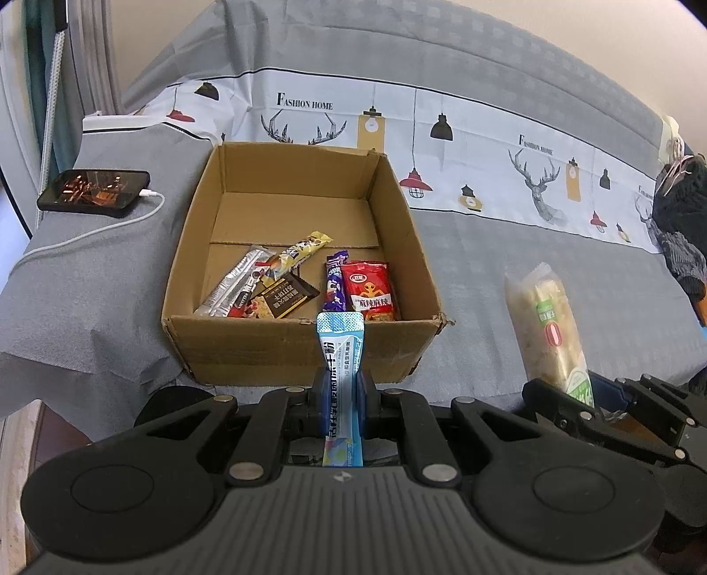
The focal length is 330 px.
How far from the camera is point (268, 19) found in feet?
1.66

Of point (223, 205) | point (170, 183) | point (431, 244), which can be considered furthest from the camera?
point (431, 244)

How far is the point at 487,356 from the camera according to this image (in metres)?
0.45

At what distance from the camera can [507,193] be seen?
0.73 metres

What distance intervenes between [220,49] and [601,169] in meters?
1.12

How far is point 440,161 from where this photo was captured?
2.303 feet

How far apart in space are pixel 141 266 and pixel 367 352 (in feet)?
0.86

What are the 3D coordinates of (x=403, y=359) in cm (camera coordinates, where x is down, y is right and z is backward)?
(7.3, 6.7, -37.1)

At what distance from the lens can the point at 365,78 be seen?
0.62m

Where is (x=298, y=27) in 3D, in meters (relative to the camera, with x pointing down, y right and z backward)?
(-0.591, -0.104, -0.537)

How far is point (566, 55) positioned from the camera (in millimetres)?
581

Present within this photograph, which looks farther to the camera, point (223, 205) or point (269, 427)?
point (223, 205)

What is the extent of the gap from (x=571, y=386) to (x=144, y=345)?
37.1 centimetres

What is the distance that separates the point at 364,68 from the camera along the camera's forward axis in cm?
61.1

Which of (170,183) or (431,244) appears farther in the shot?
(431,244)

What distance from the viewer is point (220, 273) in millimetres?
437

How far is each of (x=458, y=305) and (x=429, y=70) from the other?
0.56 m

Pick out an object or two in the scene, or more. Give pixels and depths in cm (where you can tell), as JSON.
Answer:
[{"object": "silver bar", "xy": [233, 288], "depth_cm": 40.4}, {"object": "red packet", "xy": [369, 290], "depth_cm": 43.3}, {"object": "open cardboard box", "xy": [309, 349], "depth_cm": 32.6}, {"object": "dark knitted garment", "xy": [681, 220]}, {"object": "white patterned sheet band", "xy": [486, 176]}, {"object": "black phone", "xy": [95, 189], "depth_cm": 29.6}]
